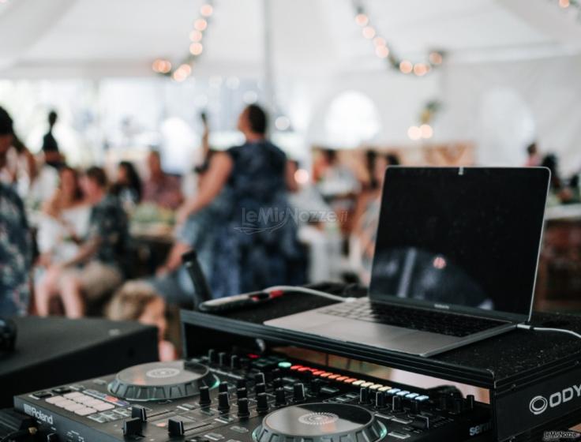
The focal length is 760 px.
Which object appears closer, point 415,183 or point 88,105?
point 415,183

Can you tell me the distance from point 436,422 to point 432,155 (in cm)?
540

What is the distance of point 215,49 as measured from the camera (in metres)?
6.54

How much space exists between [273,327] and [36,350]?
0.52m

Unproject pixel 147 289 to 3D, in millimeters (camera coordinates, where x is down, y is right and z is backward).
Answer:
(343, -719, -3807)

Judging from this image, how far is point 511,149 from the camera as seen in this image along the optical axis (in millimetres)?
6320

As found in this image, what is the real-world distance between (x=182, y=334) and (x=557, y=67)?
5483mm

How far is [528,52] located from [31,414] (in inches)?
231

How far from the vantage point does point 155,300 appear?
374 cm

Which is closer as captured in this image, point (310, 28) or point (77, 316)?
point (77, 316)

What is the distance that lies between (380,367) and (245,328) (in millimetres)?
241

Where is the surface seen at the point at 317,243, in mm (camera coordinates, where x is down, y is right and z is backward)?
(136, 164, -4578)

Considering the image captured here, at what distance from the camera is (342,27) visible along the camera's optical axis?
6.82m

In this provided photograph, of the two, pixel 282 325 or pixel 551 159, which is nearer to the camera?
pixel 282 325

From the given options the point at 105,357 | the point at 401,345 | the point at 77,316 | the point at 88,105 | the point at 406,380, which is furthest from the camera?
the point at 88,105

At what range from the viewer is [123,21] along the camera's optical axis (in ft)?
19.3

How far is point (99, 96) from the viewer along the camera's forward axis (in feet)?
20.3

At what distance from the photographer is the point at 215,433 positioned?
0.87 metres

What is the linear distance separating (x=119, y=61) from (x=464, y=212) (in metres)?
5.42

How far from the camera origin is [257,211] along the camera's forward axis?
280 cm

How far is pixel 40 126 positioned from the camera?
4.97 m

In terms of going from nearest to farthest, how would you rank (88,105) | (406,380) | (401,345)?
(401,345) → (406,380) → (88,105)

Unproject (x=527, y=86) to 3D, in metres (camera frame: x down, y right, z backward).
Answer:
(-1.10, 1.94, -6.21)
